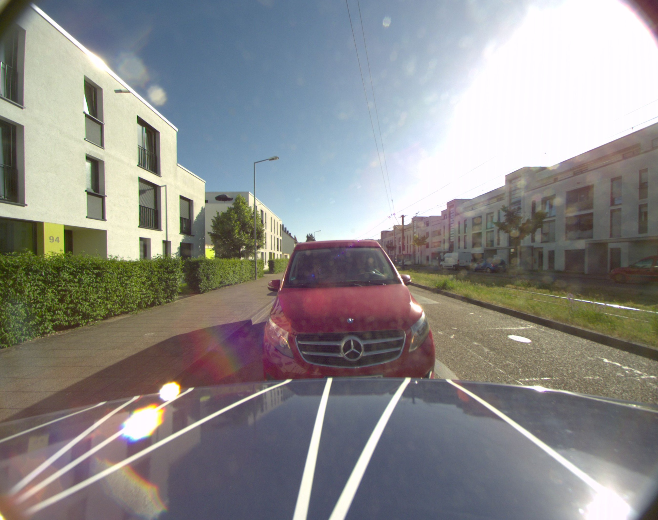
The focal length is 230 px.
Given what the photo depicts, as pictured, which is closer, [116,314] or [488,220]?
[116,314]

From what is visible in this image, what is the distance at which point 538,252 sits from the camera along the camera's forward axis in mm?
29175

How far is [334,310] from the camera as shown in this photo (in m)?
2.54

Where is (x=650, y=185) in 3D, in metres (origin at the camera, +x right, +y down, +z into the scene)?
(25.15, -6.02, 18.16)

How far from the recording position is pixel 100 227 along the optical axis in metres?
9.03

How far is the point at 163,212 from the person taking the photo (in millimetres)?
12398

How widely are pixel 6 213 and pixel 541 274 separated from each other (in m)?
32.7

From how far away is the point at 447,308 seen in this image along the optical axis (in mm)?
7348

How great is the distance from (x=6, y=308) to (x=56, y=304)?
2.47 ft

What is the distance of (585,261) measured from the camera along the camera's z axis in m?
19.8

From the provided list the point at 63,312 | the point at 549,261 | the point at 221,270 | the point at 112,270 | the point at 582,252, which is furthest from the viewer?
the point at 549,261

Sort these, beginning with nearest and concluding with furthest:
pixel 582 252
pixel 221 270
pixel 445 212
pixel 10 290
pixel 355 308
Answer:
pixel 355 308 < pixel 10 290 < pixel 221 270 < pixel 582 252 < pixel 445 212

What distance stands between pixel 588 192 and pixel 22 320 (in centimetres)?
3829

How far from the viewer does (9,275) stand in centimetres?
375

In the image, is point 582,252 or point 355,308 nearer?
point 355,308

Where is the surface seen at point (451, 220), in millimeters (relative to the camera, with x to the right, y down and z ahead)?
(25005, -8675, 47672)

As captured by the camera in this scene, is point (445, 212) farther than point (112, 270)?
Yes

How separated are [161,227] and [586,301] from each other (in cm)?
1910

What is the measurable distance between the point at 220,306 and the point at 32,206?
6.14 meters

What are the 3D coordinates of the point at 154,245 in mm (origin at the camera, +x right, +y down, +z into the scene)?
(-8980, -881, 11815)

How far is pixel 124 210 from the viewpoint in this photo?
395 inches

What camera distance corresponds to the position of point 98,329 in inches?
204

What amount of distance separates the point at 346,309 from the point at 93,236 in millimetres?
11765
